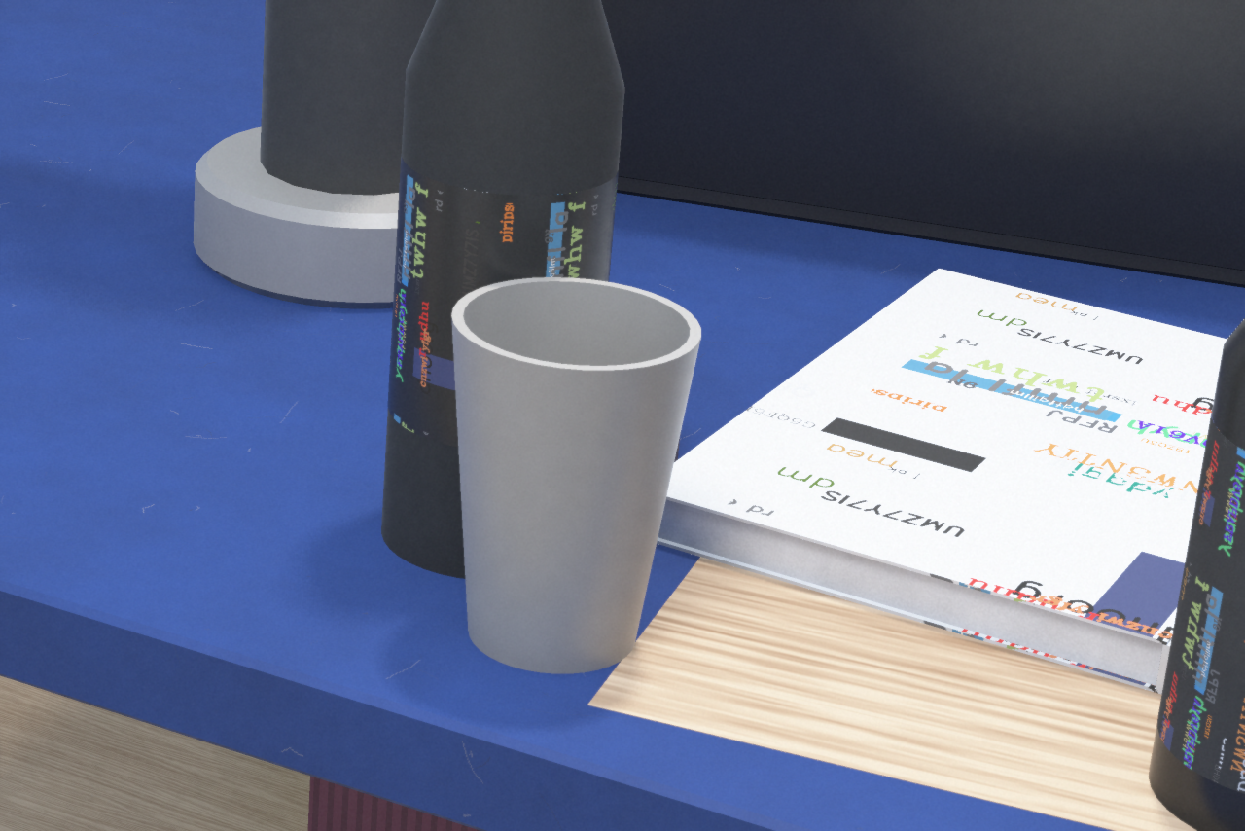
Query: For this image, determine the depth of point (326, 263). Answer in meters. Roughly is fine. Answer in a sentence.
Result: In this image, the depth of point (326, 263) is roughly 0.99 meters.
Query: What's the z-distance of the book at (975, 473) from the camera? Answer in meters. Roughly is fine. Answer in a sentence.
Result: The distance between the lens and the book at (975, 473) is 0.87 meters.
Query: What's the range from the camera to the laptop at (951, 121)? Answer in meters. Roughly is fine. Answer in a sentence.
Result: The estimated depth of the laptop at (951, 121) from the camera is 1.08 meters.
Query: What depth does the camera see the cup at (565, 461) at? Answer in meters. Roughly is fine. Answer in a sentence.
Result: From the lens, the cup at (565, 461) is about 0.73 meters away.
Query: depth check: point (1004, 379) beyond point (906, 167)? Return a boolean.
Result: False
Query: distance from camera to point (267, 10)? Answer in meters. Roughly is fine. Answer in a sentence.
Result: In camera coordinates, point (267, 10) has a depth of 1.00 meters.
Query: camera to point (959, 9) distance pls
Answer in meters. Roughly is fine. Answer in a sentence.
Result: The camera's distance to point (959, 9) comes out to 1.05 meters.
